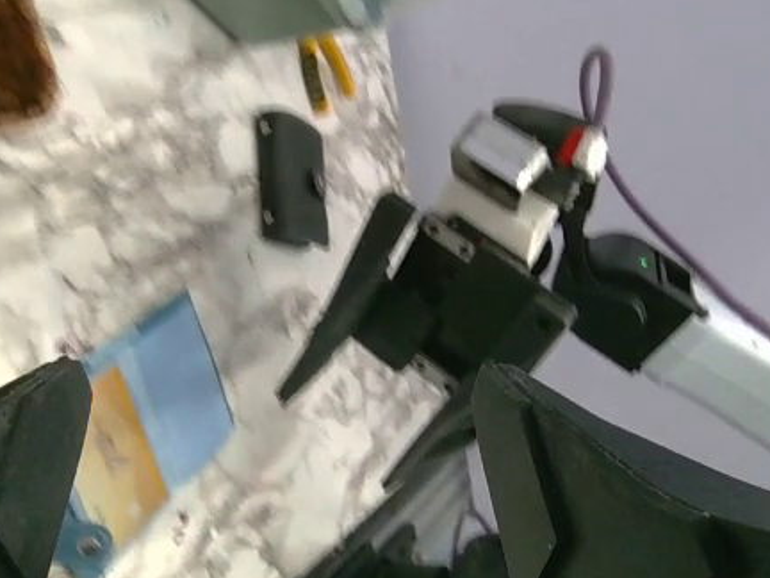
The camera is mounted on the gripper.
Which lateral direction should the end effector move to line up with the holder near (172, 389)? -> Left
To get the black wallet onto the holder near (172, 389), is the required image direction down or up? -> Down
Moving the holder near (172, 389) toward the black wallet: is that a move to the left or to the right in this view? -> Right
